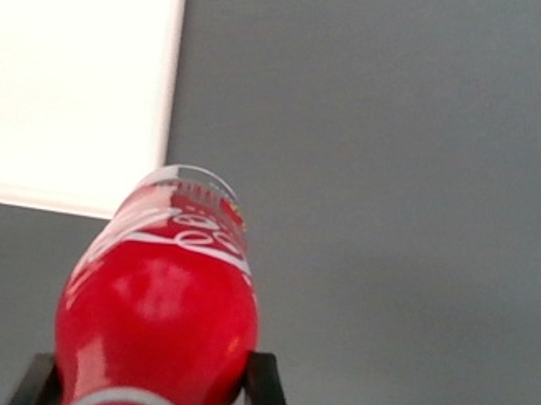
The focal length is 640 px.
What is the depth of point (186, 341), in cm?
13.6
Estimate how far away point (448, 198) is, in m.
0.57
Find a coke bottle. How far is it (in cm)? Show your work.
Position in the image: (153, 367)
Edges: (54, 353), (236, 393)
Span in pixels = sqrt((236 - 54)^2 + (393 - 353)^2) = 186 px
Actual span: about 4.1 cm
Distance = focal length * actual span / span in pixels = 640 * 4.1 / 186 = 14.1 cm
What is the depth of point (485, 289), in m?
0.58
